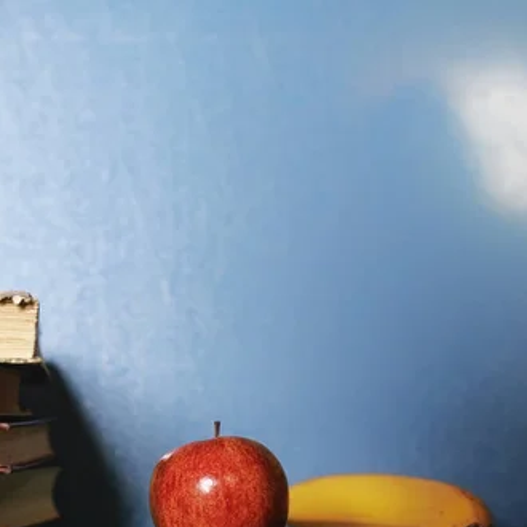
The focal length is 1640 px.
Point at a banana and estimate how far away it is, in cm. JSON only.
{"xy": [390, 508], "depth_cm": 100.0}
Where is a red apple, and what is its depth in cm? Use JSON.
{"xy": [219, 502], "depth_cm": 88.2}
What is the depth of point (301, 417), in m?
1.073
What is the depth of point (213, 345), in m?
1.081
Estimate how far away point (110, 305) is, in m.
1.087
